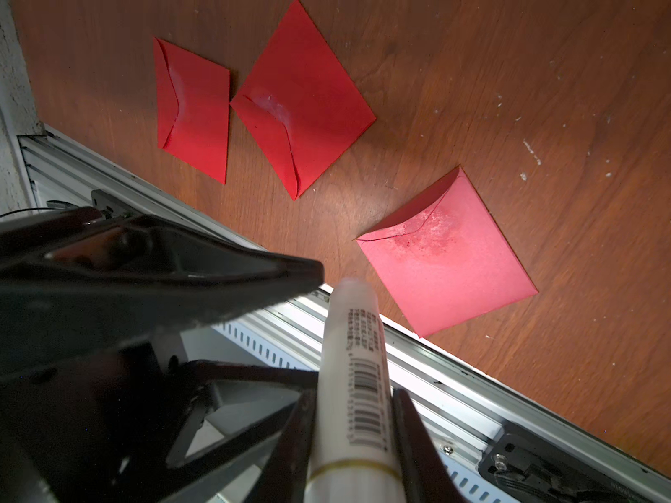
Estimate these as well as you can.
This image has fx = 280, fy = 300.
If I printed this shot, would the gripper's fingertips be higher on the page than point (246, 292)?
No.
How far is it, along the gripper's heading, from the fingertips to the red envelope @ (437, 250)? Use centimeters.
14.5 centimeters.
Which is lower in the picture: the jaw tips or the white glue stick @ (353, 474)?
The white glue stick @ (353, 474).
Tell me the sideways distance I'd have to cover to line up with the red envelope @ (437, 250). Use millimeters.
64 millimeters to the right.
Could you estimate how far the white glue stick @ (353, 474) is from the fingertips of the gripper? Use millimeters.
30 millimeters.
